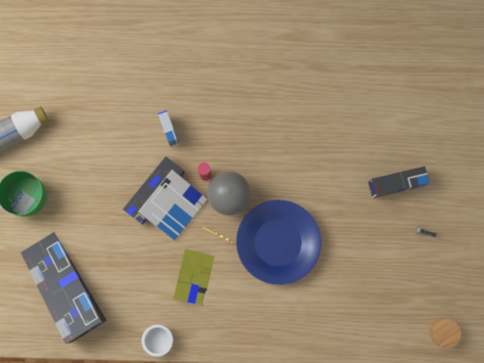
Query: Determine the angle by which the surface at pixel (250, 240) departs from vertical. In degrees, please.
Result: Roughly 61 deg.
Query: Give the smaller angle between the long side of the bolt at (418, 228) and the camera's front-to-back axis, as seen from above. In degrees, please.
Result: Roughly 78 deg.
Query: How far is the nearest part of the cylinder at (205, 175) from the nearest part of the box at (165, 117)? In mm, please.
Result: Roughly 61 mm.
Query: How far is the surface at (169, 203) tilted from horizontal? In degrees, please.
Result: Roughly 22 deg.
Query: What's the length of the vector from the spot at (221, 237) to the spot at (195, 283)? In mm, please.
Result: Roughly 91 mm.
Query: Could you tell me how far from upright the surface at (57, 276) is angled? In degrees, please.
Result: Roughly 74 deg.
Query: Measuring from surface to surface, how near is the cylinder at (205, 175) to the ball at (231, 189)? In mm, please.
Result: Roughly 9 mm.
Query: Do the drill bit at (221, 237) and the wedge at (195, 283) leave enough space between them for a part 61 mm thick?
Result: No.
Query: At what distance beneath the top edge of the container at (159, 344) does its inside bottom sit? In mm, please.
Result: Roughly 20 mm.
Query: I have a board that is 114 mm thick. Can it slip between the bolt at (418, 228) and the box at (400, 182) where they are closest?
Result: No.
